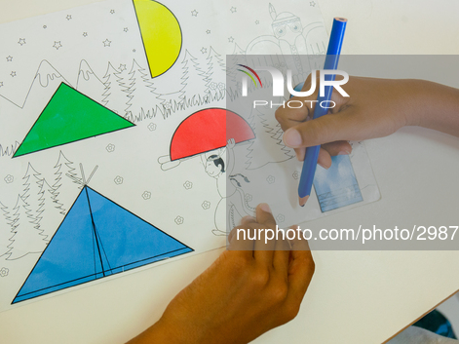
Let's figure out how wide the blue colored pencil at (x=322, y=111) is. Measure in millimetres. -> Best guess: 10mm.
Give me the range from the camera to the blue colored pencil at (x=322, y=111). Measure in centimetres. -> 33.1cm from the camera.
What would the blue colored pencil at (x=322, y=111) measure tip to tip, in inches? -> I'd say 6.5in.
